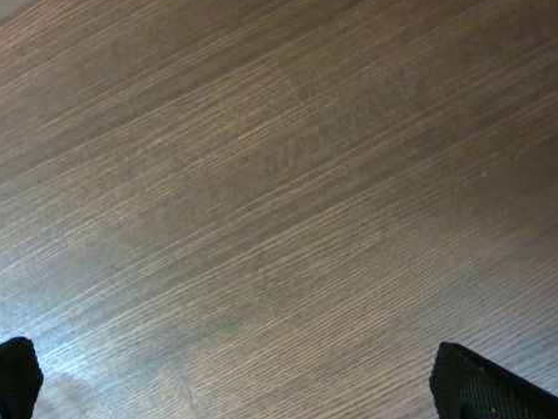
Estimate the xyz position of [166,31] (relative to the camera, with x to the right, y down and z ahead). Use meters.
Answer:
(-0.084, -0.133, 0.296)

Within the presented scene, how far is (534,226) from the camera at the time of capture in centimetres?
28.6

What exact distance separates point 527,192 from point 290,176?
0.157m

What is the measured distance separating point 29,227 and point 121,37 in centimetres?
15.8

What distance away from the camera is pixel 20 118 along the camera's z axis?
28.8cm

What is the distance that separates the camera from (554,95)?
29.4 centimetres

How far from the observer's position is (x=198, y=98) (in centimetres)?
29.1

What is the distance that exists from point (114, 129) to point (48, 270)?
0.371 ft

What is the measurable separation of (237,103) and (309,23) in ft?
0.256

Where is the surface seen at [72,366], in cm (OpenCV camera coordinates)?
(-14.6, 11.1, 27.1)

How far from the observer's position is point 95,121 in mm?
288

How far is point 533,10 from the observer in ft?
0.984

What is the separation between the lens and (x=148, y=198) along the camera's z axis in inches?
11.15

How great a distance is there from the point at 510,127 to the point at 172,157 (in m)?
0.233

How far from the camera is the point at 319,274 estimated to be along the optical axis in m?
0.280

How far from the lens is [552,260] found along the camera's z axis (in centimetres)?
28.4

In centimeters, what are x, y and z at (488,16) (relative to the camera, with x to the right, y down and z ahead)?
(14.5, -13.4, 29.9)

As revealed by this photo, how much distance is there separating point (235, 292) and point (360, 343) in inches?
3.52

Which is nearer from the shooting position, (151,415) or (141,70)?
(151,415)
